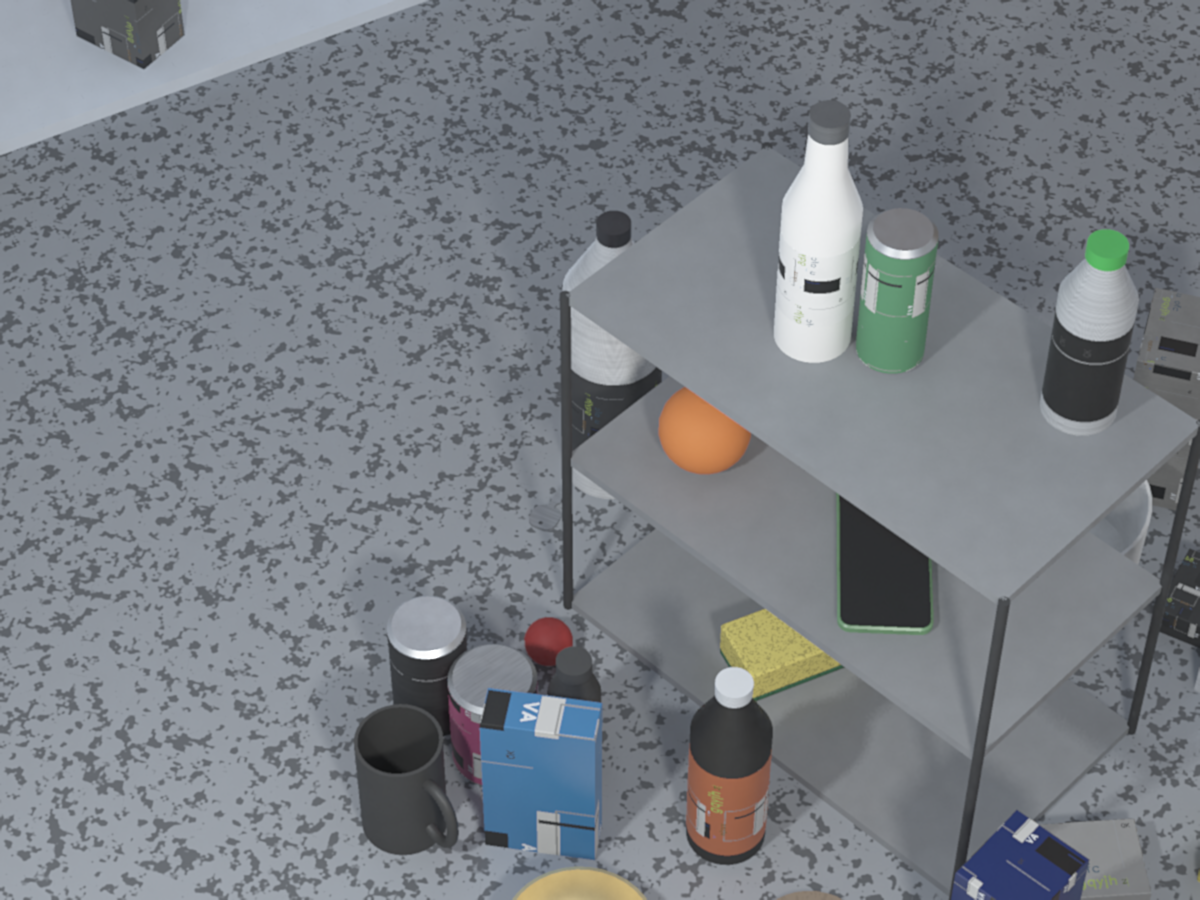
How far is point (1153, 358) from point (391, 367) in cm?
72.2

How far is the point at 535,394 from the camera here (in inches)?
110.92

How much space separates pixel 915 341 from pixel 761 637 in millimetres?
397

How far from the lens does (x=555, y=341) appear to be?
2.863 m

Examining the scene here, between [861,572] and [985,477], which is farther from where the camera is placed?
[861,572]

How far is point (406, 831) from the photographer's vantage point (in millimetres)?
2451

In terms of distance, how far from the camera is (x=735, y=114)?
307.4 cm

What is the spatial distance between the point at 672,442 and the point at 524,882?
38.3 cm

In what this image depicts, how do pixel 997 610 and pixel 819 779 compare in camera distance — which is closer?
pixel 997 610

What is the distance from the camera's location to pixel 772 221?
240.6cm

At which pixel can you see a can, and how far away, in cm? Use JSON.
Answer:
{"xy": [425, 653], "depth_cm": 246.4}

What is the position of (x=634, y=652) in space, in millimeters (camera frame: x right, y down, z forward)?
(30, 177, 2609)

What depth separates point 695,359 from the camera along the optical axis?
7.566 feet

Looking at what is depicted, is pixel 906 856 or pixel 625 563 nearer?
pixel 906 856

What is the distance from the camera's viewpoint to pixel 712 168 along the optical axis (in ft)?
9.912

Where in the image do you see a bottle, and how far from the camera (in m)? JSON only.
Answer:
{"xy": [819, 244], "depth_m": 2.208}

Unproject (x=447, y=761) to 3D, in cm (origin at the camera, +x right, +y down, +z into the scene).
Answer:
(-13.0, 26.5, 253.9)

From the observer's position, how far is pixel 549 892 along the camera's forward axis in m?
2.419

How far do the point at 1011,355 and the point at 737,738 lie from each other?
37.0 cm
